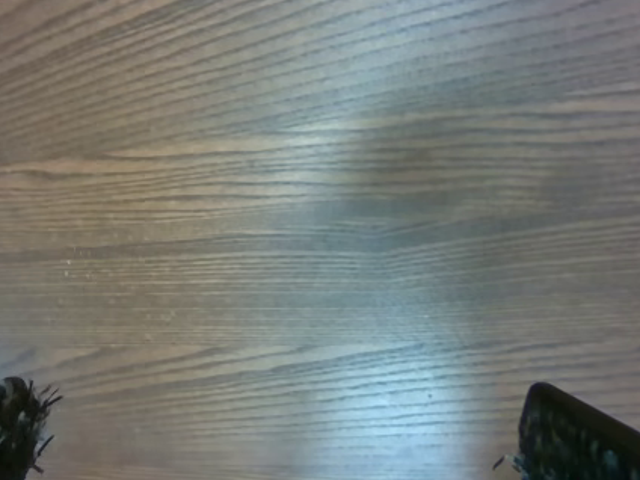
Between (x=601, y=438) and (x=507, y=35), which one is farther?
(x=507, y=35)

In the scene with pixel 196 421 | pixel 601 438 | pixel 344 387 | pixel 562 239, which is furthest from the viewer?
pixel 196 421

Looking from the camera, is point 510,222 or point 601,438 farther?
point 510,222

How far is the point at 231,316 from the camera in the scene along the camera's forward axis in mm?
381

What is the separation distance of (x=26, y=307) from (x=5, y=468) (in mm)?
393

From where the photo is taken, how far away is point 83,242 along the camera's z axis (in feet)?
1.258

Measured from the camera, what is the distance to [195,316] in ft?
1.267

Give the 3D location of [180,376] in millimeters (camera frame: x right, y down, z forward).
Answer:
(-117, 114, 405)

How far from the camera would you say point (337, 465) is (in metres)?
0.404

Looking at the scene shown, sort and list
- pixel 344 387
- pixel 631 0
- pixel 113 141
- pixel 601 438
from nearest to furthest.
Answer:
pixel 601 438 < pixel 631 0 < pixel 113 141 < pixel 344 387

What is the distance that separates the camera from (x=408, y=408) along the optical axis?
378 millimetres

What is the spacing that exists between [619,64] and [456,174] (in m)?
0.108

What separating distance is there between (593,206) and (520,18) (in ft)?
0.405

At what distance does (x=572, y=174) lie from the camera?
1.025 ft

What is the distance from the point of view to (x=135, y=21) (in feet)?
1.073

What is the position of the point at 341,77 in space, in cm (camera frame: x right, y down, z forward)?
(1.4, -10.5, 31.7)

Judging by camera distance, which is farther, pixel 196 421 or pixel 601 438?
pixel 196 421

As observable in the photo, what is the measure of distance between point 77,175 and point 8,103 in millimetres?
78

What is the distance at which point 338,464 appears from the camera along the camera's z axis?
1.325 ft

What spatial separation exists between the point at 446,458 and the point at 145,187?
0.308m

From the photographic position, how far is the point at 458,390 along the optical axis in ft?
1.205

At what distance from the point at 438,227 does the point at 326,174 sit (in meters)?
0.083

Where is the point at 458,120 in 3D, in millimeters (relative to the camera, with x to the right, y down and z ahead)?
(86, -76, 314)
